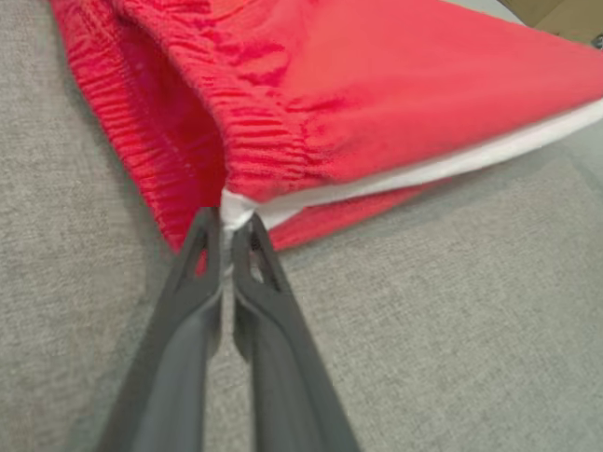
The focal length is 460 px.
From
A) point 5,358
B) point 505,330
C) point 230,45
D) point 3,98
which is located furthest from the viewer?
point 505,330

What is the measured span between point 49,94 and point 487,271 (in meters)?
0.184

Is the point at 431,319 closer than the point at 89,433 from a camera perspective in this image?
No

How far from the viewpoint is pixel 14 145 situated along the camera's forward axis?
109 mm

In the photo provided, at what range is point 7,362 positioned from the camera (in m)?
0.087

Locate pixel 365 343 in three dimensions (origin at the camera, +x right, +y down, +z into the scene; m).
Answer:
(0.019, 0.036, 0.149)

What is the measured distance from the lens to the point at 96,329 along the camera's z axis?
101 mm

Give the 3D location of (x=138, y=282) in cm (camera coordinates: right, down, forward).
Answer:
(-4.2, 1.5, 11.3)

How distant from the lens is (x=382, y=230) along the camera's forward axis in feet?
0.590

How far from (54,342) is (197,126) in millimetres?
71

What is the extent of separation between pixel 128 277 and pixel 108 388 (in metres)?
0.027

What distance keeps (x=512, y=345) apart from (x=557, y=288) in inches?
2.33

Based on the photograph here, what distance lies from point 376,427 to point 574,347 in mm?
128

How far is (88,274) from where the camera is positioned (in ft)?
0.347

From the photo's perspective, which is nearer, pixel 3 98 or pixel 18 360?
pixel 18 360

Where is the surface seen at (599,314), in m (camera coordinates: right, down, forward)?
(0.144, 0.043, 0.251)

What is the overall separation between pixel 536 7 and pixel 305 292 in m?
1.193

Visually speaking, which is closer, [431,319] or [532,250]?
[431,319]

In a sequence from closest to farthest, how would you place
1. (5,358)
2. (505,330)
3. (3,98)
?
(5,358) < (3,98) < (505,330)

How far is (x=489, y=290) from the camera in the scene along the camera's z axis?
0.203 metres

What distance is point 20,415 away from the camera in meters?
0.085

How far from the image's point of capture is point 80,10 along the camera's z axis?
5.48 inches

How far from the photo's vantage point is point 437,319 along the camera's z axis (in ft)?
0.573
